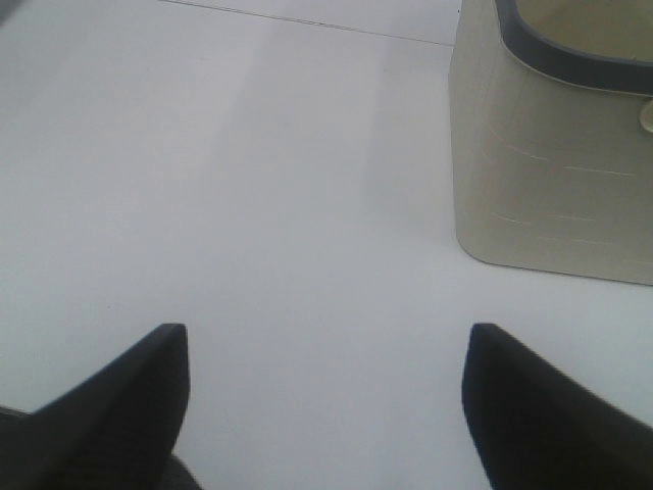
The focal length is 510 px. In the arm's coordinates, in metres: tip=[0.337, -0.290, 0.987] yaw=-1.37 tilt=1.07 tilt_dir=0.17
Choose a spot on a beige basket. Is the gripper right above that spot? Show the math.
Beige basket: at (552, 112)
Where the gripper would land: below the image
Gap right in the image ≈ 0.146 m
Gap up in the image ≈ 0.200 m
Image right, in the arm's axes = (cos(yaw), sin(yaw)) = (cos(-1.37), sin(-1.37)) = (0.199, -0.980)
Image up, in the arm's axes = (-sin(yaw), cos(yaw)) = (0.980, 0.199)
Move = gap right × image right + gap up × image up = 0.146 × (0.199, -0.980) + 0.200 × (0.980, 0.199) = (0.225, -0.103) m
Target = tip + move = (0.337, -0.290) + (0.225, -0.103) = (0.562, -0.393) m
Distance to move = √(0.225² + (-0.103)²) = 0.247 m
Lined up (within 0.02 m)? 0.247 ≥ 0.02, so no
